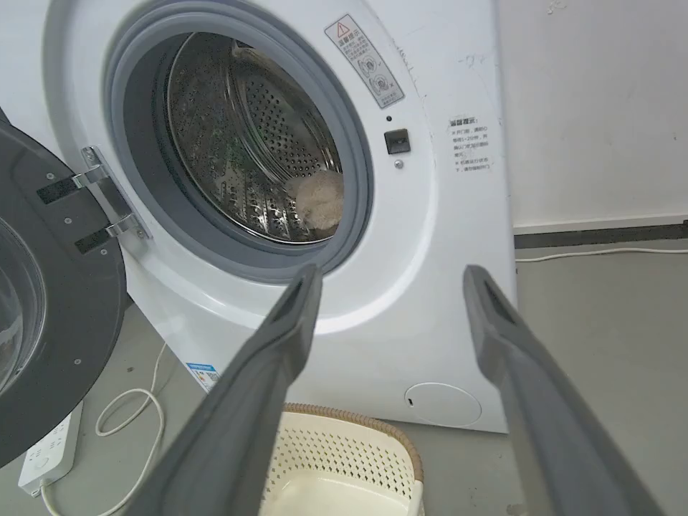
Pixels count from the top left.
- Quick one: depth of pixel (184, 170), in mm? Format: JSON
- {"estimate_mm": 552}
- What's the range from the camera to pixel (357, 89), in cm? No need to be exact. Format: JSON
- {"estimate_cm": 32}
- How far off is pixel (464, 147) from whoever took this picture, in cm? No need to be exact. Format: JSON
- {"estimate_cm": 29}
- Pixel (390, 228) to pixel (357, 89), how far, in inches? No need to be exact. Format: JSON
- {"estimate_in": 6}
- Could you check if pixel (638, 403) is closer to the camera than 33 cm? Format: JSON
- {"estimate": false}
